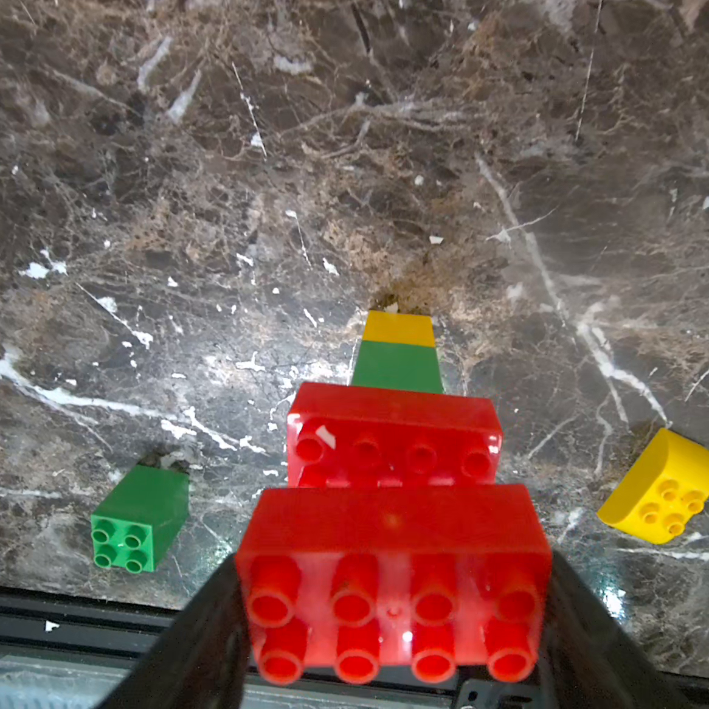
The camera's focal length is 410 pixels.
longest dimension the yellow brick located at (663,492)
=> 5.9 centimeters
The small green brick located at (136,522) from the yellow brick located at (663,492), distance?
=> 27.5 centimeters
